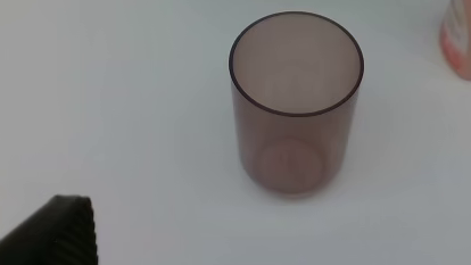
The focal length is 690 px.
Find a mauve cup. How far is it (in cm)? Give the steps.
Position in the image: (296, 64)
Edges: (296, 13), (296, 193)
Span in the image = 193 - 13 = 180 px
True span ≈ 10.5 cm
Depth = focal length × true span / span in the image = 690 × 10.5 / 180 = 40.2 cm
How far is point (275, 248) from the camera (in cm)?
39.1
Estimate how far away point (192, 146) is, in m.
0.433
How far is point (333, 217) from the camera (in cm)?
40.5
